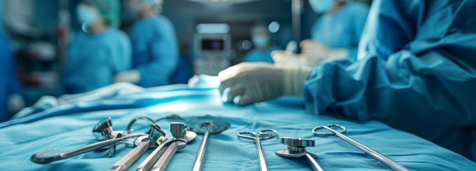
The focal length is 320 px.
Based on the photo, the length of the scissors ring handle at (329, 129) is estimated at 5.1 cm.
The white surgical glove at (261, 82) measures 8.3 cm across.
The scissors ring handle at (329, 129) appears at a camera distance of 46.3 cm.
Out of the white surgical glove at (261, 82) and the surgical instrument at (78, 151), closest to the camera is the surgical instrument.
